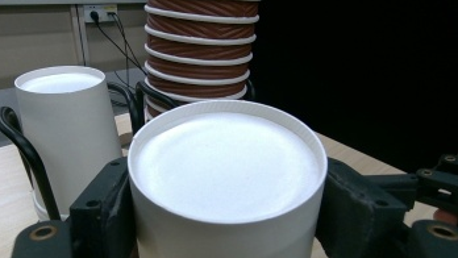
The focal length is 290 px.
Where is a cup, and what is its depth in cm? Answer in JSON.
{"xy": [228, 161], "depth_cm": 8.7}
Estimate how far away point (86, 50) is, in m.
1.45
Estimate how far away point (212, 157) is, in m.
0.09
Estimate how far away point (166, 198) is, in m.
0.08
